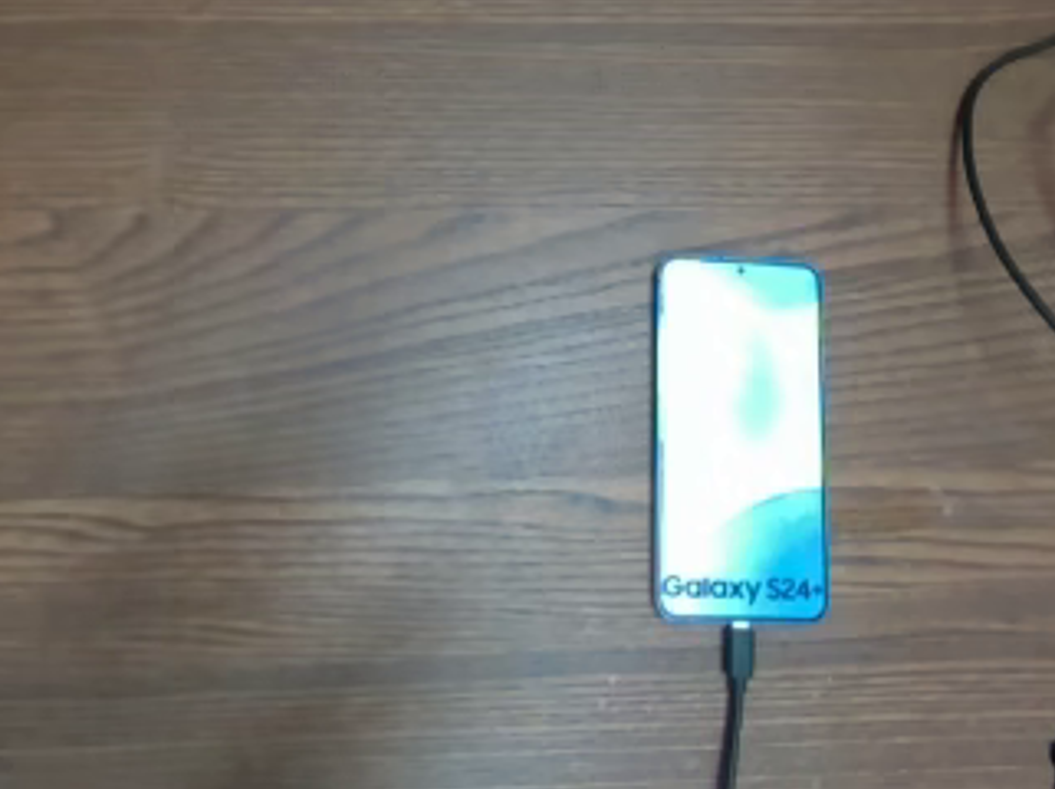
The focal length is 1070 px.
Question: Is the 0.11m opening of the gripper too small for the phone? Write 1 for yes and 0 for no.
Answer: 0

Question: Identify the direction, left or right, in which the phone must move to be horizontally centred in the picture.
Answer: Left

